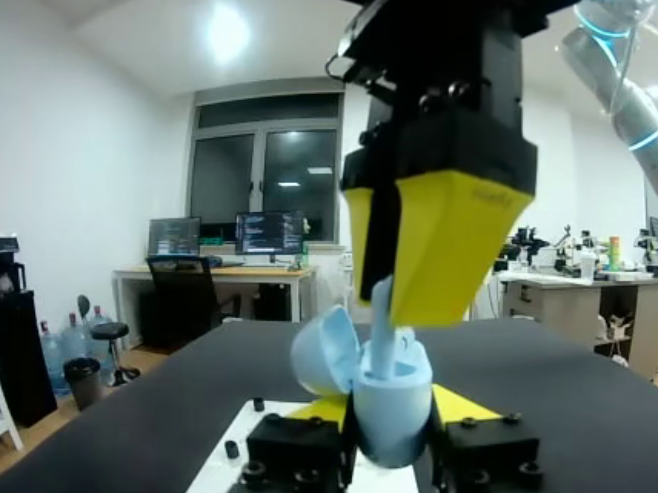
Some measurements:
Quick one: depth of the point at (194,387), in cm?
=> 34.4 cm.
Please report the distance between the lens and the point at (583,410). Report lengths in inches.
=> 8.6 in.
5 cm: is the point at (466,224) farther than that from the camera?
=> Yes.
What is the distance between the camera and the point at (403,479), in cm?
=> 17.7 cm.
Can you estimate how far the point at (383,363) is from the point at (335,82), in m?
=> 3.131 m.
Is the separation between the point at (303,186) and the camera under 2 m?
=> No.
